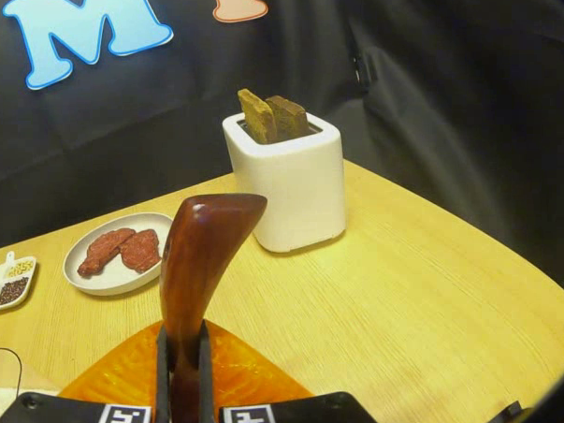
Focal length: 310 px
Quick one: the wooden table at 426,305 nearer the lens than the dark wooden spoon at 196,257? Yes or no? no
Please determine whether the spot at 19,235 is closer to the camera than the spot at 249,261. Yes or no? no
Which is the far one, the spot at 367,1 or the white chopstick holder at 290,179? Probably the spot at 367,1.
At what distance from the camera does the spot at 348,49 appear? The spot at 348,49 sits about 30.4 inches away.
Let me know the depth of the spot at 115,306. I'd say 13.2 inches.
